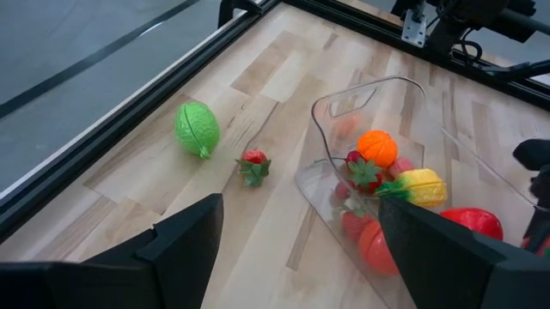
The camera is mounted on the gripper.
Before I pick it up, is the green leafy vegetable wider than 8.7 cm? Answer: nope
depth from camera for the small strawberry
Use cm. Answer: 30.6 cm
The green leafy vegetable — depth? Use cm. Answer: 30.1 cm
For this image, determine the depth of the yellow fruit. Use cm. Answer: 31.3 cm
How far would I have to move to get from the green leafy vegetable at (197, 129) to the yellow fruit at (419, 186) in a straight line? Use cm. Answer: 25.6 cm
